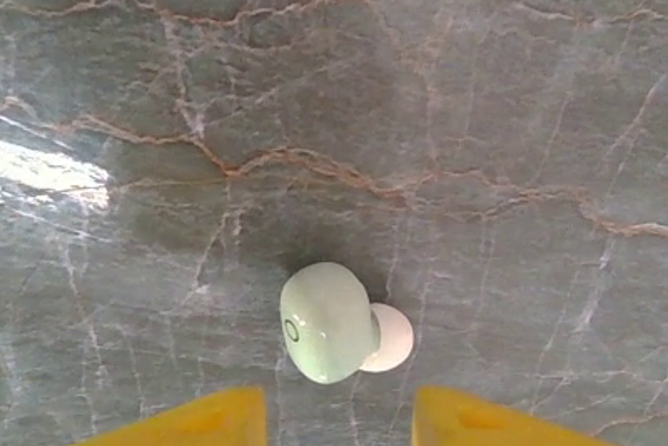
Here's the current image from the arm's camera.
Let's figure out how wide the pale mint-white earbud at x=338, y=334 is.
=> Approx. 2.0 cm
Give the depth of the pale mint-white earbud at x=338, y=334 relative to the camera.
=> Approx. 10.8 cm
